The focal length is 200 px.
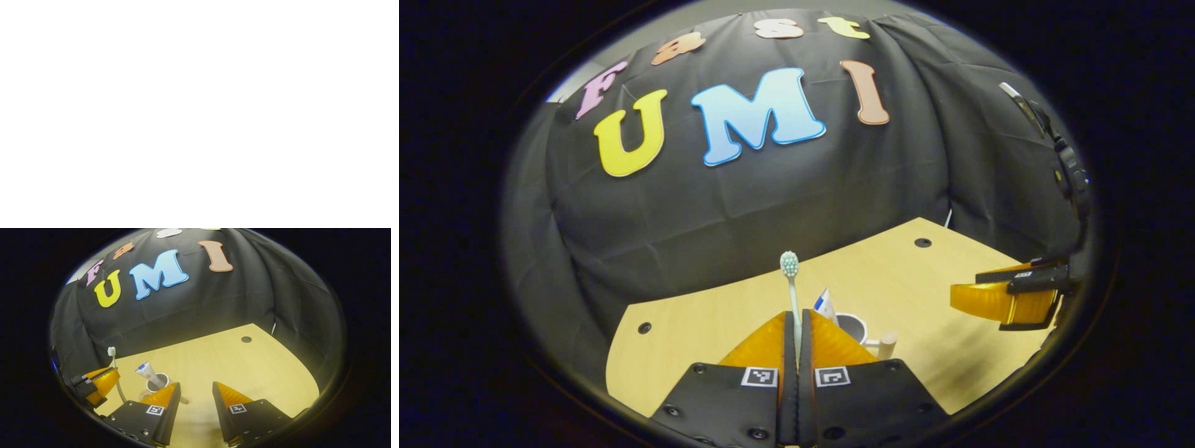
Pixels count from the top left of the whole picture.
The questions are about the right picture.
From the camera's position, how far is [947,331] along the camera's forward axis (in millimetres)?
254

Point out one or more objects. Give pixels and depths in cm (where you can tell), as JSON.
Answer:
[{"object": "toothpaste tube", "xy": [825, 304]}, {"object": "white toothbrush", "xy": [791, 289]}, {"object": "white cup", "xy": [857, 325], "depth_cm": 25.8}]

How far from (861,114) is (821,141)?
246mm

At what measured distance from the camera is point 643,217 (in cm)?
56.1

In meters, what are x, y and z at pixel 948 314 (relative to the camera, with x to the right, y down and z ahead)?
(0.321, 0.205, 0.292)

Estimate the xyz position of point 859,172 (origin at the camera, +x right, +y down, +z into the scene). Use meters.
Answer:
(0.242, -0.247, 0.704)

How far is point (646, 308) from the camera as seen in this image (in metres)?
0.482

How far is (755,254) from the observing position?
0.684 meters

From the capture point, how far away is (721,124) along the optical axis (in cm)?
55.9

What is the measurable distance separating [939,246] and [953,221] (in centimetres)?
51.4

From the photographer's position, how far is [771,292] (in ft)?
1.668

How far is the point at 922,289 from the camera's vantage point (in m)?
0.388

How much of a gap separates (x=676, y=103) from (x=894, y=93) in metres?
0.959

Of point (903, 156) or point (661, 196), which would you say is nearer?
point (661, 196)

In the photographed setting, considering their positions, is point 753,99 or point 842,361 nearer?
point 842,361

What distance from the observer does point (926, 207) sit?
0.822m

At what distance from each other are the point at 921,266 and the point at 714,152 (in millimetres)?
752

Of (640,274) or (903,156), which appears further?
(903,156)
